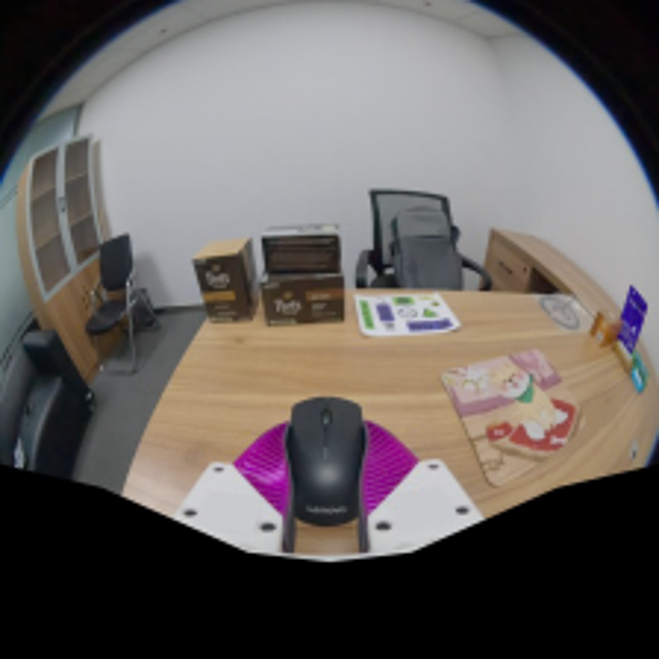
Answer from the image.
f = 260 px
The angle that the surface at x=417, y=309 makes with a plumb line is 88°.
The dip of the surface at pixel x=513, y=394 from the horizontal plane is 1°.
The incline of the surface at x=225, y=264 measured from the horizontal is 89°.
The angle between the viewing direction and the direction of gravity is 52°.
